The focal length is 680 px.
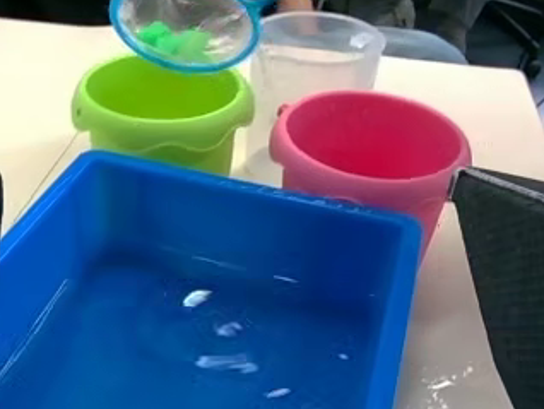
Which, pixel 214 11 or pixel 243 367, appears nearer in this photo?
pixel 243 367

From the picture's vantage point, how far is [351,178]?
14.63 inches

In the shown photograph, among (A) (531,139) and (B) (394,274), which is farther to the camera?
(A) (531,139)

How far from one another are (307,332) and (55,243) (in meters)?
0.15

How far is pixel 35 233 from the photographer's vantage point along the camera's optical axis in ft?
1.12

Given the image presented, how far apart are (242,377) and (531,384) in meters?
0.28

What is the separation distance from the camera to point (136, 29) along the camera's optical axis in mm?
436

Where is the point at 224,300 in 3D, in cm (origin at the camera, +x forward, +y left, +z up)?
(39.4, 2.9, -5.6)

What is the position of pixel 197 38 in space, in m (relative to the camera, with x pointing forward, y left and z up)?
(0.444, 0.050, 0.109)

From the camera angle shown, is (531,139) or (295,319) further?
(531,139)

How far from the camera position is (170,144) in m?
0.40

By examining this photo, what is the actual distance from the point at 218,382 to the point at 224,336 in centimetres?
3.3

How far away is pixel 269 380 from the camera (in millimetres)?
348

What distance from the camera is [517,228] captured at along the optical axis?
0.09 metres

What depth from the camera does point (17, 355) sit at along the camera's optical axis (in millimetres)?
344

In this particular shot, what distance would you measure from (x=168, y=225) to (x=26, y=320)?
9.7 centimetres

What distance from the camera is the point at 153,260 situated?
0.41 metres

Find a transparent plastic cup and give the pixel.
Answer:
(319,55)
